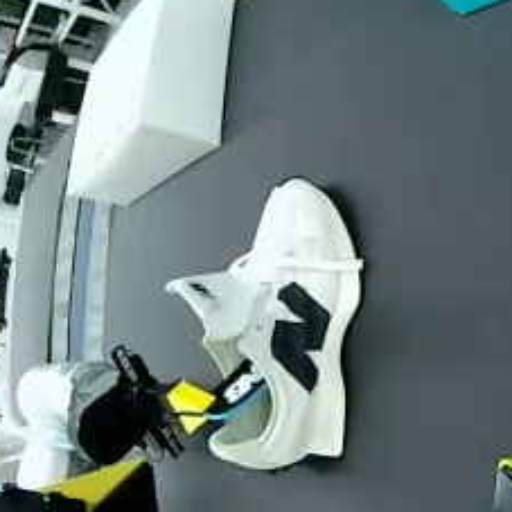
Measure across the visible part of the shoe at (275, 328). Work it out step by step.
Physical size ≈ 14.7 cm
Opposite edges: (206, 347), (354, 307)
Size in pixels = √((354 − 206)² + (347 − 307)²) = 153 px
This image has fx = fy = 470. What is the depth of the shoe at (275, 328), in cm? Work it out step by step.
Depth = focal length × physical size ÷ size in pixels = 470 × 14.7 ÷ 153 = 45.2 cm
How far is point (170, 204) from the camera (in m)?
0.781
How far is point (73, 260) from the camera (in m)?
1.272
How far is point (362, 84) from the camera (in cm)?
48.4
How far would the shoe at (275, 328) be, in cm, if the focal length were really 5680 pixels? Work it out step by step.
Depth = focal length × physical size ÷ size in pixels = 5680 × 14.7 ÷ 153 = 545.7 cm
